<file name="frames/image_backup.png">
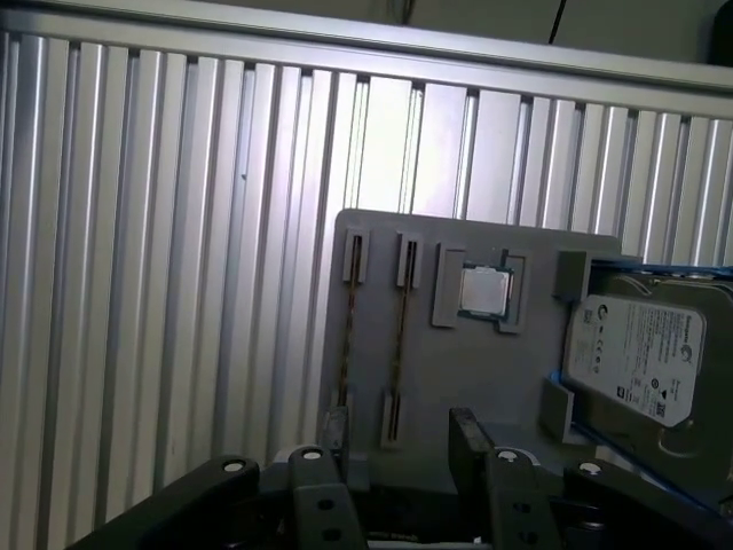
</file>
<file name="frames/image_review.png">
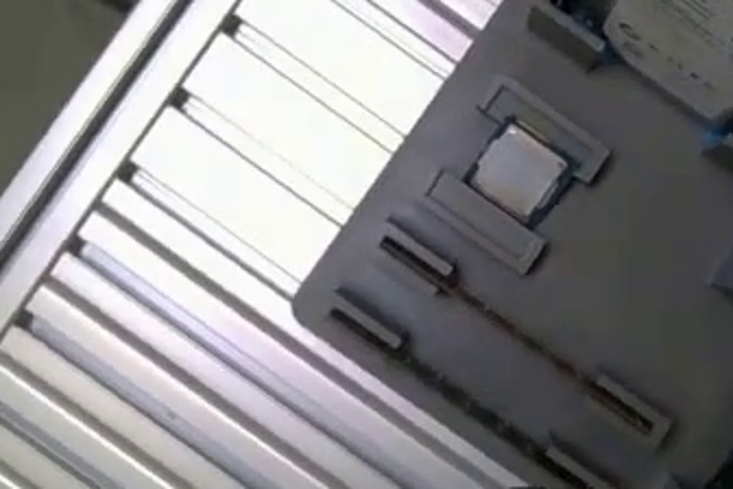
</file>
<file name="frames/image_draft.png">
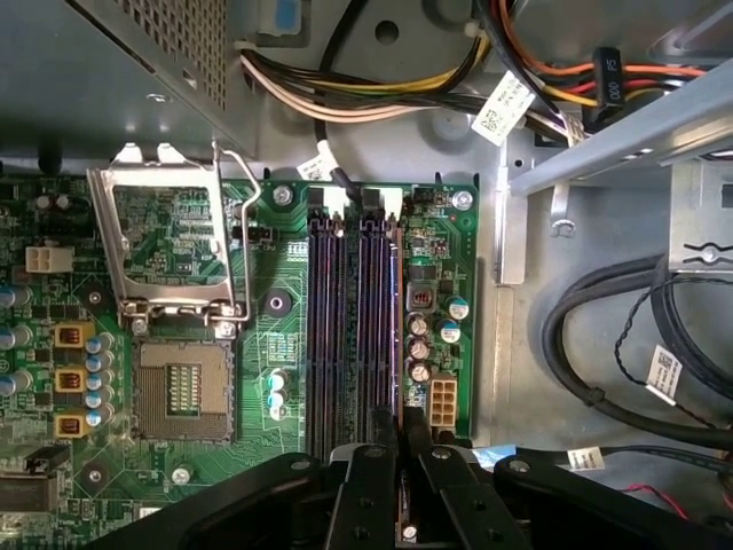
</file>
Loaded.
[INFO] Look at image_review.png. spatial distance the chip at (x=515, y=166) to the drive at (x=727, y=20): 11.9 centimeters
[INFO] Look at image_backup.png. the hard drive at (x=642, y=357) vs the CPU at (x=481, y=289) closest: The hard drive
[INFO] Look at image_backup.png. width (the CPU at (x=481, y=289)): 3.2 centimeters
